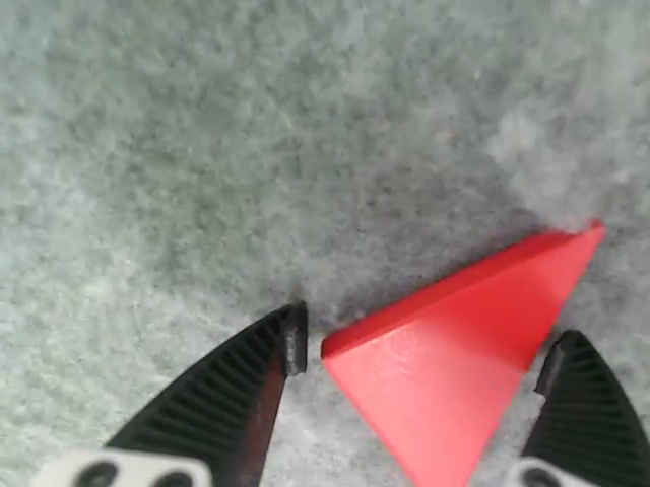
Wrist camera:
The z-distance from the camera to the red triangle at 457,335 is 10.2 centimetres.
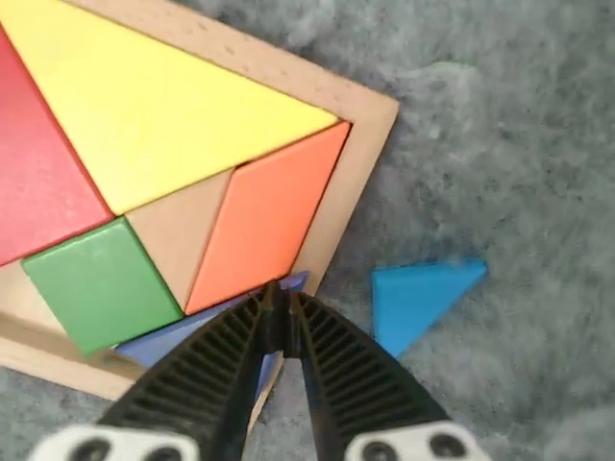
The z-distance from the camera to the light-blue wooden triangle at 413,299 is 13.7 centimetres.
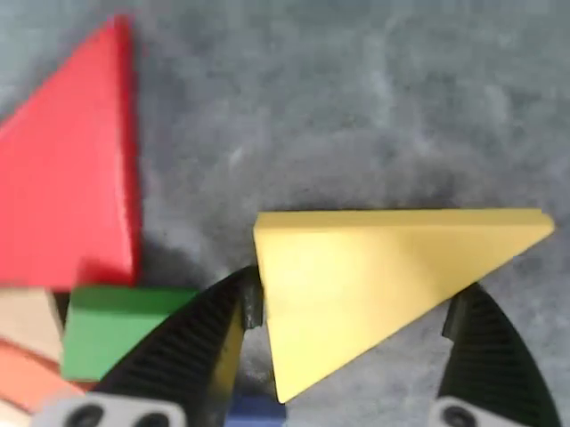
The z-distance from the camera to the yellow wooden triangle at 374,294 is 11.0 centimetres.
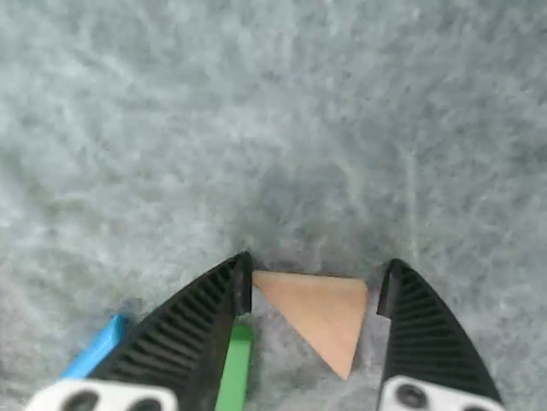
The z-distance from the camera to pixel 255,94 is 10.0 centimetres.
